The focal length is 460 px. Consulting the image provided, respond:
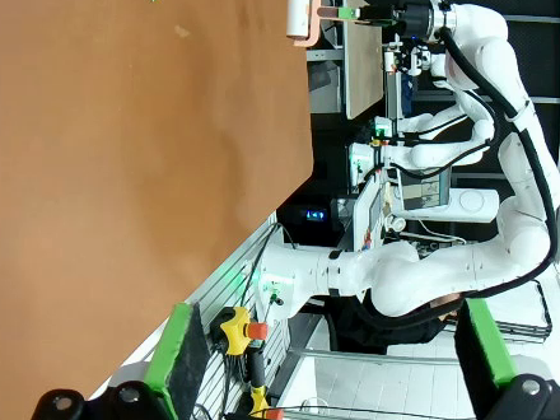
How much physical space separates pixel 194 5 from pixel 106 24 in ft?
0.682

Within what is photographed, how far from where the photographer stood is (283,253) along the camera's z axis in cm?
108.1

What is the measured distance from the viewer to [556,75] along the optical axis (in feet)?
8.941

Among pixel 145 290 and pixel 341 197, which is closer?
pixel 145 290

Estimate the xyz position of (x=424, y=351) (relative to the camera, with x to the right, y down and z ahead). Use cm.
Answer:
(86.5, 87.9, 264.0)

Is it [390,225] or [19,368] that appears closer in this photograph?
[19,368]

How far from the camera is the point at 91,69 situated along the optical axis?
0.454 meters

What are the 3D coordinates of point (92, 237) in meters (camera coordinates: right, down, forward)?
(-0.203, 0.031, 0.470)

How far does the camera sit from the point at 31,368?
0.378 meters

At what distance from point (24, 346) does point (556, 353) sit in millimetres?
2903

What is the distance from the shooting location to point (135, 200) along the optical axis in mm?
541

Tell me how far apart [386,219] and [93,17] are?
220.3cm

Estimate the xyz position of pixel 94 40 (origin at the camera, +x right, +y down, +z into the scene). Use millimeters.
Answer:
(-206, -181, 455)

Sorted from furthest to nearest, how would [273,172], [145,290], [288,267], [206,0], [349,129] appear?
[349,129]
[288,267]
[273,172]
[206,0]
[145,290]

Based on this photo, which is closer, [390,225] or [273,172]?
[273,172]

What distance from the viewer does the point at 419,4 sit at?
2.554ft

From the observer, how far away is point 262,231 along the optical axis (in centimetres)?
108.5

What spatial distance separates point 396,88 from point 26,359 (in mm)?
2217

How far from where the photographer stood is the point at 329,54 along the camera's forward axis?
6.031 ft

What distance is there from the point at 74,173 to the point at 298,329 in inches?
55.23

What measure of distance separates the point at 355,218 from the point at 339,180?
6.94 inches

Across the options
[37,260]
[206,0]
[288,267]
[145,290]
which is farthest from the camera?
[288,267]

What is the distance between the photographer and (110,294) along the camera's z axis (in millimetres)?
497
